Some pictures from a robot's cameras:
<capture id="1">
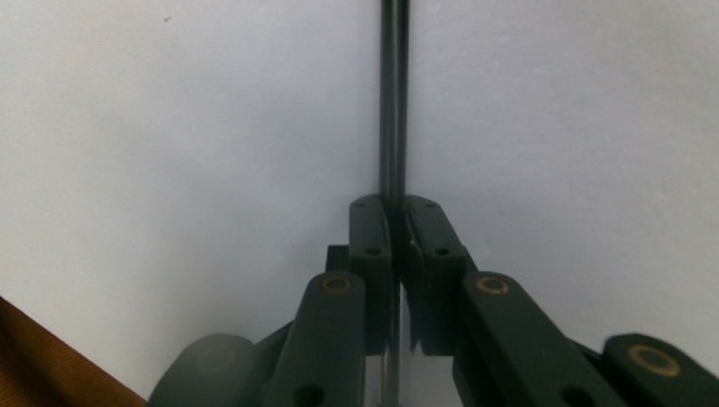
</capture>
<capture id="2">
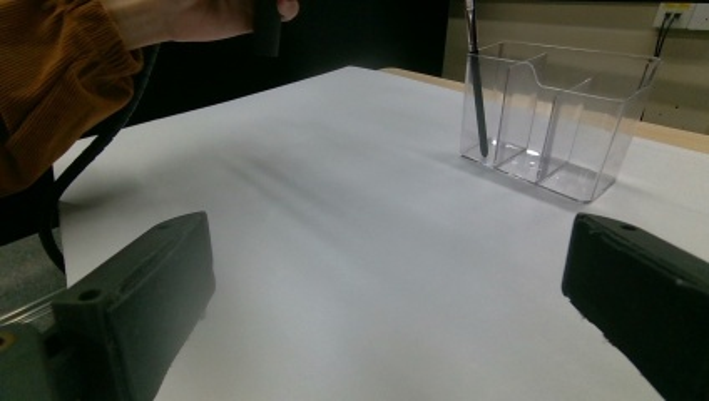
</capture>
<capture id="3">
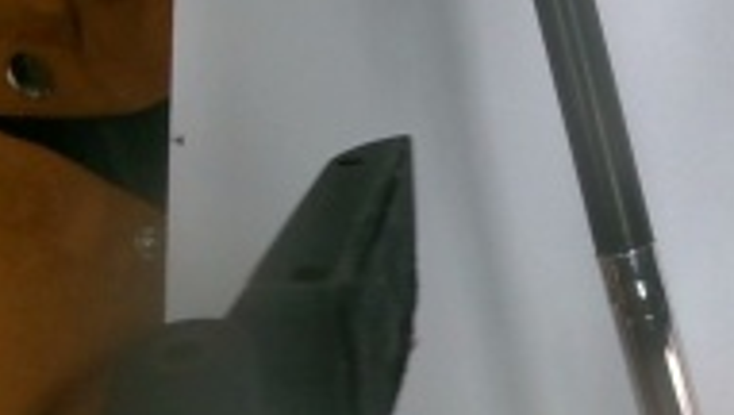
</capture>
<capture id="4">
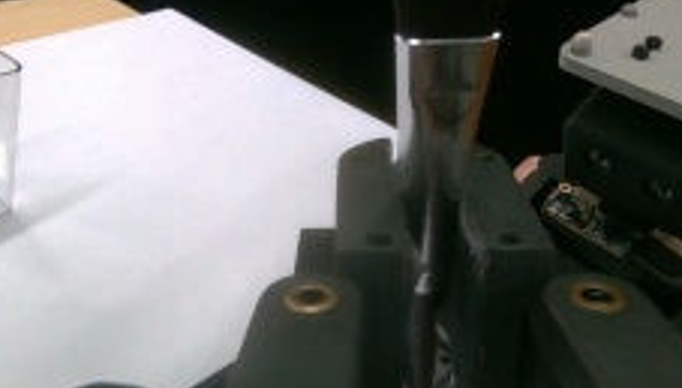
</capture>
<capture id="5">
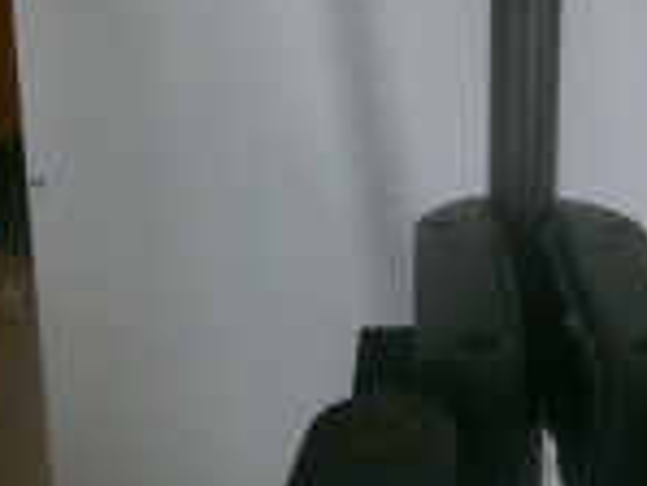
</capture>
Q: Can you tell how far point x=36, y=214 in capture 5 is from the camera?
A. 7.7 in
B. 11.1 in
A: A
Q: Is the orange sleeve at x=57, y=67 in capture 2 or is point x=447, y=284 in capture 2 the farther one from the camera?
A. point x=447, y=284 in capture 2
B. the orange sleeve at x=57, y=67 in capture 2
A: B
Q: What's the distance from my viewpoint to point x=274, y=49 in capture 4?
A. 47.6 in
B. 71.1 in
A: A
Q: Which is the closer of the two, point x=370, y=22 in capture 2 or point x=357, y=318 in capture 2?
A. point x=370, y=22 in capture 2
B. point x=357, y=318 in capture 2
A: B
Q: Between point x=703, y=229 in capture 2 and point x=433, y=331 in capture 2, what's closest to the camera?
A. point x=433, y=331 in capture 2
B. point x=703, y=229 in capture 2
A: A
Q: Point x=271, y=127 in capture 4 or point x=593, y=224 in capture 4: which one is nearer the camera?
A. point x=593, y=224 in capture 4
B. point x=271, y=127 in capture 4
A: A
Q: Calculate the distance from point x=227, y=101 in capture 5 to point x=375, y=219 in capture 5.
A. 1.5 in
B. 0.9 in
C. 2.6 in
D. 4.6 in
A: A
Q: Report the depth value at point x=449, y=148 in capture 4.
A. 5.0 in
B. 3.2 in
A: B
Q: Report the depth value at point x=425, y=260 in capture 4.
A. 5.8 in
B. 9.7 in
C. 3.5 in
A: C
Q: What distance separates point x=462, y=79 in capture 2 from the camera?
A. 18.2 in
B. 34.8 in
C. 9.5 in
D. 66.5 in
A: D
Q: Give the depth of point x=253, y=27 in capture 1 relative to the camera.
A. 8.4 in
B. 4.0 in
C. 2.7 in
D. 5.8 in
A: B
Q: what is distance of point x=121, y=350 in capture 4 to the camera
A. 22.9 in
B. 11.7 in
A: B
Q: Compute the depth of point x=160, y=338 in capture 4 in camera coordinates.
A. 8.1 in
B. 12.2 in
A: B
